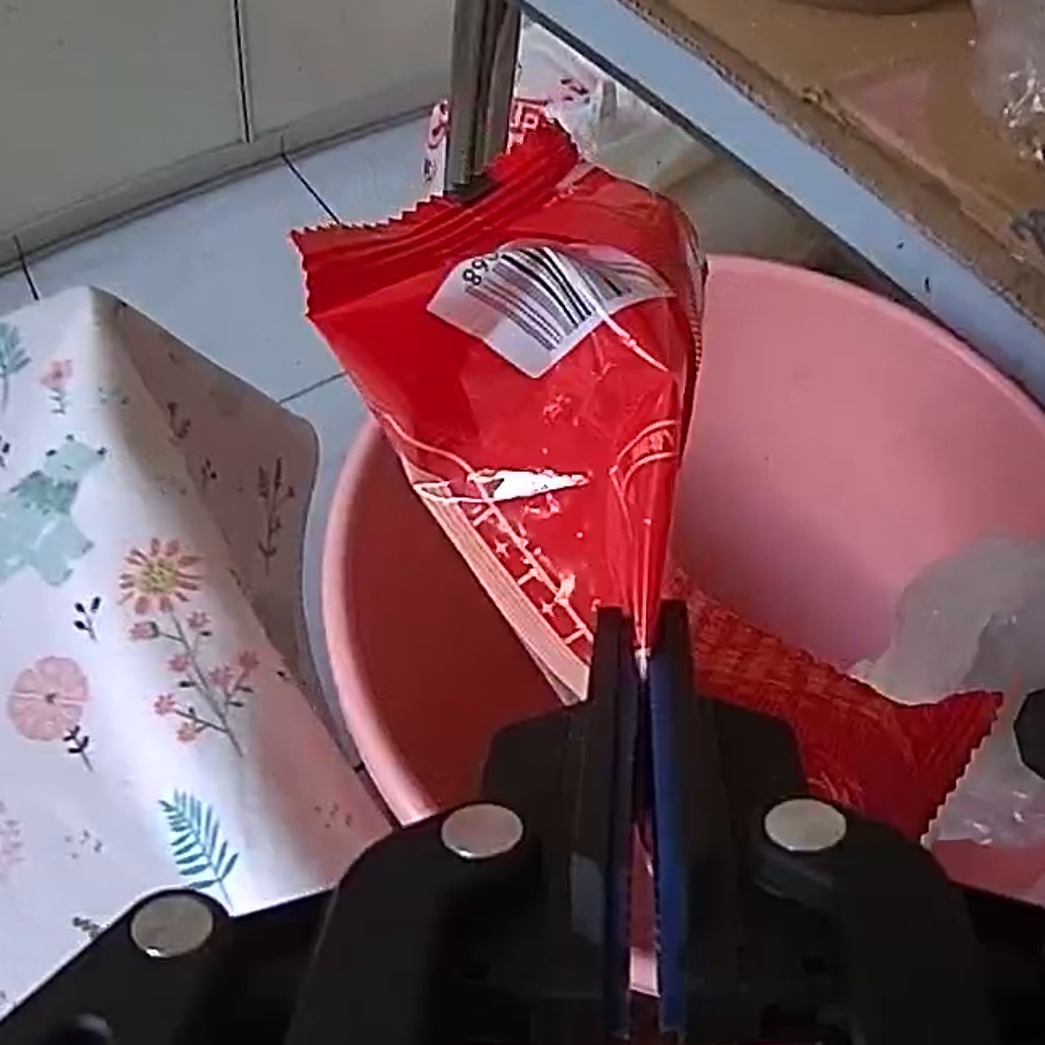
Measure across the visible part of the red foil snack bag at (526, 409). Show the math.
Real span ≈ 5.1 cm
Edge pixels: (412, 481), (700, 302)
Span in the image = √((700 - 412)² + (481 - 302)²) = 339 px
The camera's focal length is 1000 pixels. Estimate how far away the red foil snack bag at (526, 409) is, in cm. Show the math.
Distance from the camera = focal length · real span / span in the image = 1000 · 5.1 / 339 = 15.0 cm
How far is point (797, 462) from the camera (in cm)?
37.0
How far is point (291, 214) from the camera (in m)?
1.027
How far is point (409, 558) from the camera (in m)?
0.257
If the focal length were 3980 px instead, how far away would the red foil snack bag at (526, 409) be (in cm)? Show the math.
Distance from the camera = focal length · real span / span in the image = 3980 · 5.1 / 339 = 59.9 cm
